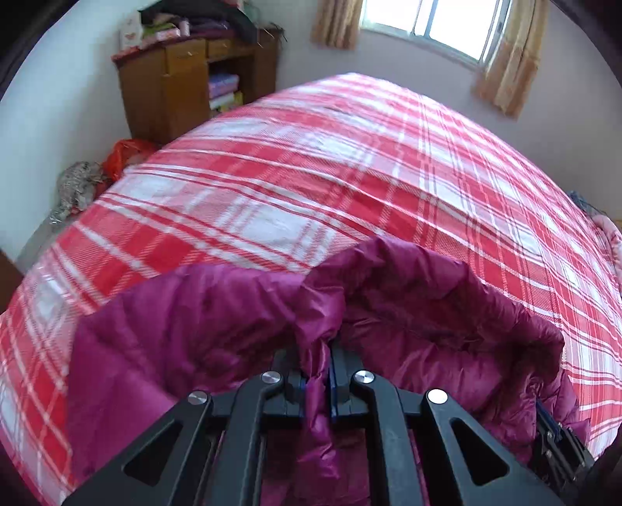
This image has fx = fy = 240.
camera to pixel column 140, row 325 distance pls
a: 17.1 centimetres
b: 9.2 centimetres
b
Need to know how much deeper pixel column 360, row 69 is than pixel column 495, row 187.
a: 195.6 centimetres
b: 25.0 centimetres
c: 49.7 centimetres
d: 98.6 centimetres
d
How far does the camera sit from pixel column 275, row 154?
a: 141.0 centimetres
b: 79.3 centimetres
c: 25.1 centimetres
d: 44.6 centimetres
c
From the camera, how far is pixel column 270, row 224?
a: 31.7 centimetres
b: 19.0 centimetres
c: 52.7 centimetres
b
